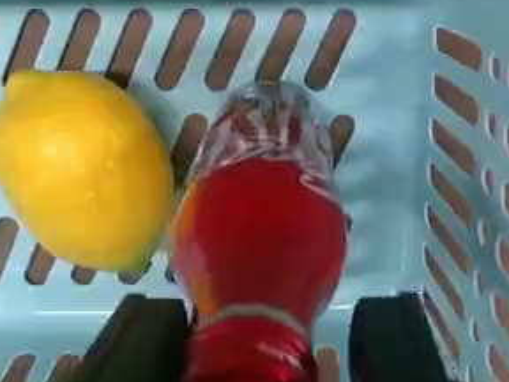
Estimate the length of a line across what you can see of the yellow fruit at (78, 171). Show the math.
True span ~ 6.8 cm
Opposite edges: (46, 247), (115, 87)
Span in pixels = sqrt((115 - 46)**2 + (247 - 87)**2) = 174 px
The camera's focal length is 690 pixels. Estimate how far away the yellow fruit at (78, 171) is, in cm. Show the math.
Depth = focal length * true span / span in pixels = 690 * 6.8 / 174 = 27.0 cm
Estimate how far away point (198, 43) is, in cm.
29.6
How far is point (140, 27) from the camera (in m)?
0.294
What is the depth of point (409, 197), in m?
0.315
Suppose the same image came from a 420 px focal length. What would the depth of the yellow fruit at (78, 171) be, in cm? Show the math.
Depth = focal length * true span / span in pixels = 420 * 6.8 / 174 = 16.4 cm
